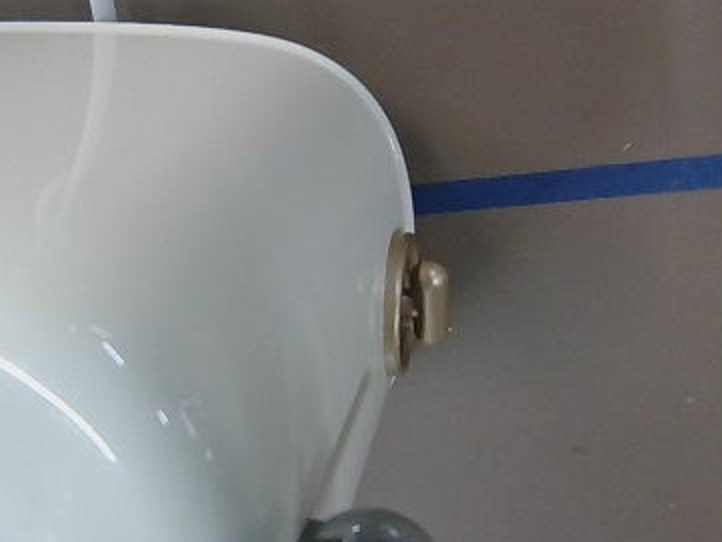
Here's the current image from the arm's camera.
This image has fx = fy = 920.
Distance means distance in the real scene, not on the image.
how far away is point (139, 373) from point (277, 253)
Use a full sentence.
The real-world distance between point (277, 253) and point (139, 373) is approximately 1.9 in.
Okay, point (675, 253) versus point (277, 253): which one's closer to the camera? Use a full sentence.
Of point (675, 253) and point (277, 253), nearest the camera position is point (277, 253).
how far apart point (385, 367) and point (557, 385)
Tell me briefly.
distance from point (385, 367) to point (557, 385) is roughly 3.3 in
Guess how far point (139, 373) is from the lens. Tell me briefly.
The distance from the camera to point (139, 373) is 5.7 in.
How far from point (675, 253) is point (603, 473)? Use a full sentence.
The actual distance between point (603, 473) and point (675, 253) is close to 3.3 in.
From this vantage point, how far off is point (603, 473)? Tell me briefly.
The distance from the camera to point (603, 473) is 12.4 in.
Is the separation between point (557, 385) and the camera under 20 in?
yes
